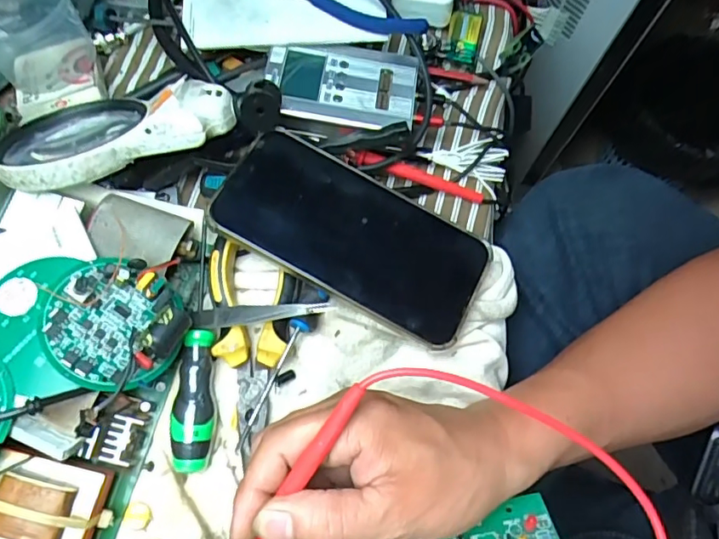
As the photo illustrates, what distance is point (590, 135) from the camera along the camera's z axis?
3.447 feet

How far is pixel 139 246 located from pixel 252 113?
10.3 centimetres

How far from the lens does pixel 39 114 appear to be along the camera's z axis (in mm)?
364

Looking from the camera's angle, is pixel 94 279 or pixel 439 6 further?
pixel 439 6

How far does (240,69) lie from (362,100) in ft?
0.323

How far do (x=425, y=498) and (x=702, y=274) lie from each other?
0.772 ft

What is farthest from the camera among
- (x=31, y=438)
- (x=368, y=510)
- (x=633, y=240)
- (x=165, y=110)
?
(x=633, y=240)

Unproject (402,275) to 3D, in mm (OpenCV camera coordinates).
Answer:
(26, 3, 325)

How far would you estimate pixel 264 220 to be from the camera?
0.318 m

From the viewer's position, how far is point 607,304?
39.2 cm

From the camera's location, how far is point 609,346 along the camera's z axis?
32.4 centimetres

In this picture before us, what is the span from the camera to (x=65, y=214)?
1.014 ft

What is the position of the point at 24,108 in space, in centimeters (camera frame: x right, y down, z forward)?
(-22.3, -10.7, 36.0)

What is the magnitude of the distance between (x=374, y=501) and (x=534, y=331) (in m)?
0.205

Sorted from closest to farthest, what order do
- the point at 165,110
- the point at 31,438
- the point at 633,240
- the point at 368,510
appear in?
the point at 368,510
the point at 31,438
the point at 165,110
the point at 633,240

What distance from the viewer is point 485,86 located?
414 millimetres

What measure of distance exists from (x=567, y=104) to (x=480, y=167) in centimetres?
51.6

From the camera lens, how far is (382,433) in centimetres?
24.5

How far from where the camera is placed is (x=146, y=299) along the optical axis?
0.998 feet

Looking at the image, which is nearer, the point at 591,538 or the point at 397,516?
the point at 397,516

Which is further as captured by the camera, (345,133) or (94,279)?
(345,133)

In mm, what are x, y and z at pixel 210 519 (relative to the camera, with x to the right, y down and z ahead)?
(-84, 140, 305)

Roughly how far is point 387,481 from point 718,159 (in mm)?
952
